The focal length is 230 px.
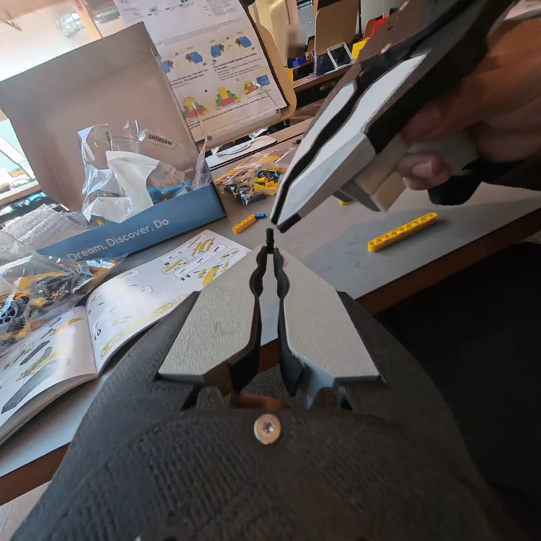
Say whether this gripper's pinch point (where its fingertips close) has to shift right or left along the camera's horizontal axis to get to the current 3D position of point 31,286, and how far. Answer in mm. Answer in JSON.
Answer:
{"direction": "left", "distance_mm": 268}

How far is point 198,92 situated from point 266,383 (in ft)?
2.987

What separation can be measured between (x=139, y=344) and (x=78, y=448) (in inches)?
1.09

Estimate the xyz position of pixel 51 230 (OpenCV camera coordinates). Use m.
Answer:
(-0.387, -0.071, 0.402)

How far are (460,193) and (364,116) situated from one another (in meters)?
0.117

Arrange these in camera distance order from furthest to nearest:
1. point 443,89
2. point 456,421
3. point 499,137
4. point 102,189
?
point 102,189 > point 456,421 > point 499,137 > point 443,89

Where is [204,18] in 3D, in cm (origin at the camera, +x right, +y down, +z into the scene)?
(-16.2, -62.1, 55.9)

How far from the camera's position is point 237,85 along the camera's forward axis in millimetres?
573

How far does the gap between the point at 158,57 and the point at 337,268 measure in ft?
1.834

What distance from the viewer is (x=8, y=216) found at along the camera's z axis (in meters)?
1.615

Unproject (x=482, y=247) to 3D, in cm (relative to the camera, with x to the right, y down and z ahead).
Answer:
(18.1, -2.0, 19.4)

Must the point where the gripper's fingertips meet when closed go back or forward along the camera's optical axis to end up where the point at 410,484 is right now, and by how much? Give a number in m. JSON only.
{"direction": "back", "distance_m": 0.110}

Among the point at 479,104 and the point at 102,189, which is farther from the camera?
the point at 102,189

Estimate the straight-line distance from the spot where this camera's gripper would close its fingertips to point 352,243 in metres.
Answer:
0.112

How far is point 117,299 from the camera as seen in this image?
0.248 metres

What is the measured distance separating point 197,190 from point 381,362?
326 millimetres

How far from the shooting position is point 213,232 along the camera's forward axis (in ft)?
1.084

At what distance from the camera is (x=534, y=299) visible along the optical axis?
0.205 metres

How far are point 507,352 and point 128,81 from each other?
74.8 centimetres

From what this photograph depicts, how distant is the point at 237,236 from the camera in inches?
12.04

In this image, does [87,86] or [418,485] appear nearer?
[418,485]

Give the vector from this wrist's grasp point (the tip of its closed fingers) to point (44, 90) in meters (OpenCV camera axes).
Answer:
(-0.459, -0.353, 0.310)

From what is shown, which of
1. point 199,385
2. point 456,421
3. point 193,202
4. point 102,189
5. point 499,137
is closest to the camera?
point 199,385

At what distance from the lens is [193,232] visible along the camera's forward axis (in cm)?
35.3

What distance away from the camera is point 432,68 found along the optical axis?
9.3 centimetres

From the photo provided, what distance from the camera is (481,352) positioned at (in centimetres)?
19.5

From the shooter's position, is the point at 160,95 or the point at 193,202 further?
the point at 160,95
